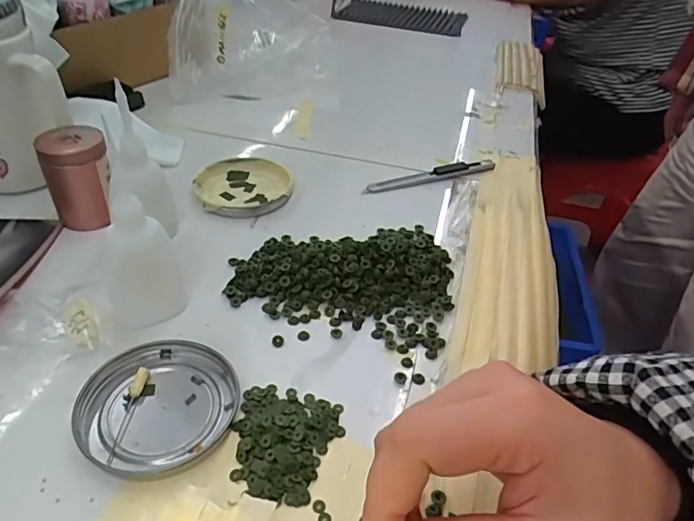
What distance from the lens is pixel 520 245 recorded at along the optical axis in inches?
15.62

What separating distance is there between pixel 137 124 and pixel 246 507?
0.386m

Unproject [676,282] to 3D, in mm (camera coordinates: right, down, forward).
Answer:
(553, 36, 884)

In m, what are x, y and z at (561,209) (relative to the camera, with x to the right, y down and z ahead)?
(0.692, -0.165, 1.700)

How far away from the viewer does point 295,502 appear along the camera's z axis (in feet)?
0.796

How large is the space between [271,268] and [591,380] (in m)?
0.210

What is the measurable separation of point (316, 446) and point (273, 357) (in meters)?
0.063

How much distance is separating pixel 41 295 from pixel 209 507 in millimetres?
198

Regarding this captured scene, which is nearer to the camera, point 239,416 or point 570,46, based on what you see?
point 239,416

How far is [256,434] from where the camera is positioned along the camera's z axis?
26.3 centimetres

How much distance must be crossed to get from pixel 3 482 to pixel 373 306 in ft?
0.704

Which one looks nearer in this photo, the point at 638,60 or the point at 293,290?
the point at 293,290

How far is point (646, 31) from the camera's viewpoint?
3.350 ft

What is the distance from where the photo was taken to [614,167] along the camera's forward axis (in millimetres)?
1184

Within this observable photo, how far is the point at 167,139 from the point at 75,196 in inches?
5.30

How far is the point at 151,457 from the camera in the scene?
0.255 m

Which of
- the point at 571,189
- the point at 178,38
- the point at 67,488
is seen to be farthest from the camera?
the point at 571,189

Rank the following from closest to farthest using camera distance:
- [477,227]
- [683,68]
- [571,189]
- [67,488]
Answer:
[67,488] → [477,227] → [683,68] → [571,189]

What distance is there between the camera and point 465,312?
338 mm

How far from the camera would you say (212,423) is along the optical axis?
27.2cm

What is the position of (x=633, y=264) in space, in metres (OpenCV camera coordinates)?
(0.508, 0.007, 0.934)

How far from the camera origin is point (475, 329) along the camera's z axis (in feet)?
1.080

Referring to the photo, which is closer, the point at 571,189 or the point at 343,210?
the point at 343,210
